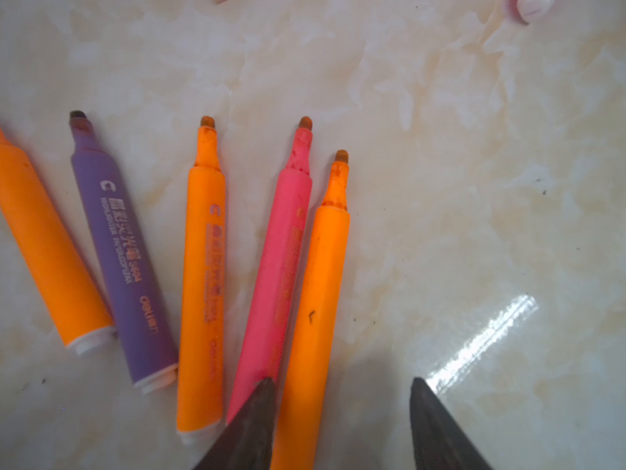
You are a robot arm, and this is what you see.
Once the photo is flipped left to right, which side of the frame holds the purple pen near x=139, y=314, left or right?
Right.
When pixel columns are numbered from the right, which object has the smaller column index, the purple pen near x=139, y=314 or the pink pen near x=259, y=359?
The pink pen.
